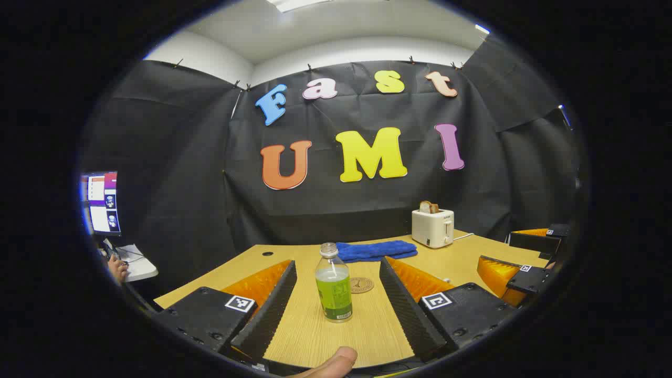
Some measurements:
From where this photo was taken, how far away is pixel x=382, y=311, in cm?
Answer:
Around 24.9 centimetres.
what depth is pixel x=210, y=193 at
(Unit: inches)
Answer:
Roughly 27.5 inches.
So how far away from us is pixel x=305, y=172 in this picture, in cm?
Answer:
76.2 centimetres, roughly.
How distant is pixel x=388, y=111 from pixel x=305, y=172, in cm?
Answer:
Estimated: 55.7 centimetres.
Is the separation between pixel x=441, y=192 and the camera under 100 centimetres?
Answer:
Yes
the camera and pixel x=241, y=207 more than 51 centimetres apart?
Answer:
Yes
